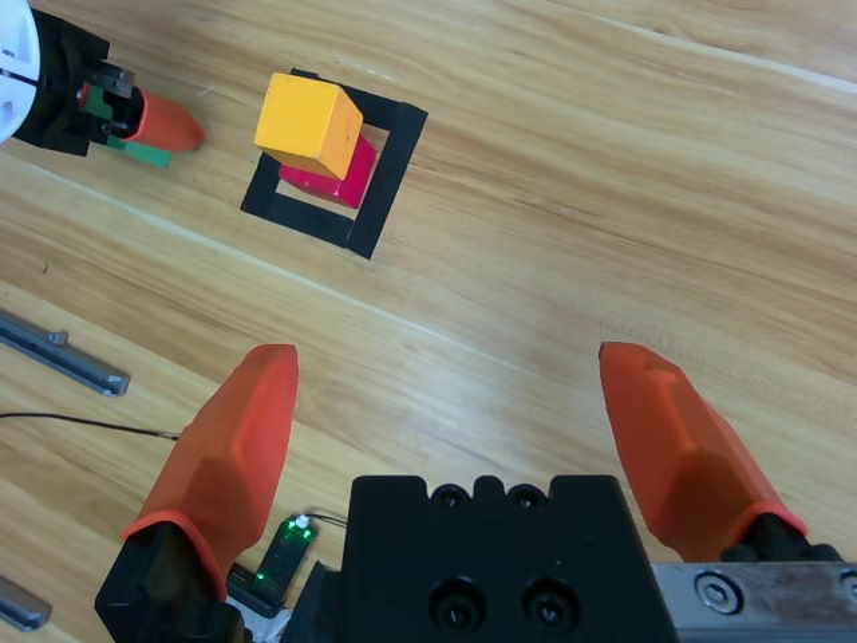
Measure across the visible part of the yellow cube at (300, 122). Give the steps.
Real span ≈ 5.3 cm
Edges: (261, 112), (358, 138)
Apparent span = √((358 - 261)² + (138 - 112)²) = 100 px
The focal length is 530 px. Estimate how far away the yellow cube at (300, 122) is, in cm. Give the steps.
Distance = focal length · real span / apparent span = 530 · 5.3 / 100 = 28.1 cm
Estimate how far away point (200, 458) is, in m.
0.095
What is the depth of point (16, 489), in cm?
40.1
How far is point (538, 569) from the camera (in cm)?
6.8
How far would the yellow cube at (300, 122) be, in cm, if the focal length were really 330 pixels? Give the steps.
Distance = focal length · real span / apparent span = 330 · 5.3 / 100 = 17.5 cm
